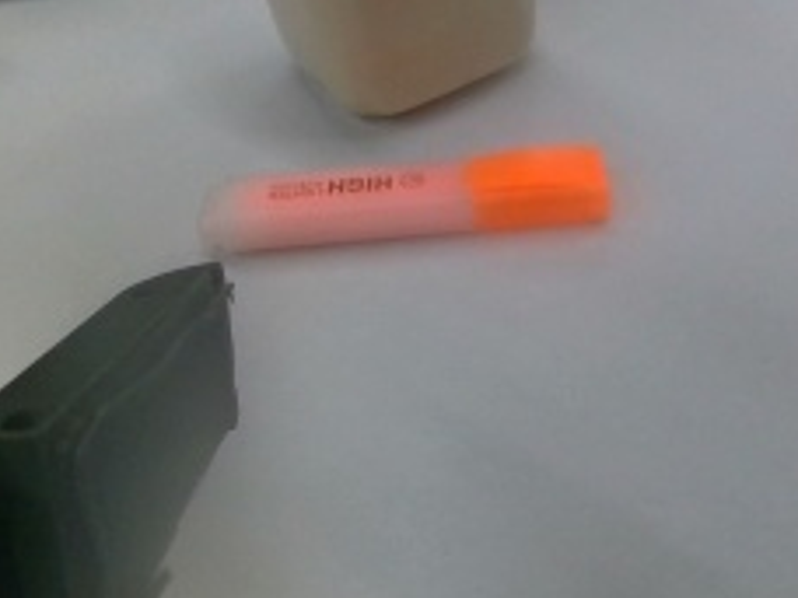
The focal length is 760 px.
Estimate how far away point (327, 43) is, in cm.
24.2
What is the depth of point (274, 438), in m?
0.183
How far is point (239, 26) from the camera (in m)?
0.326
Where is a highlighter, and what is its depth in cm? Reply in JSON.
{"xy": [404, 197], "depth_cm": 21.9}
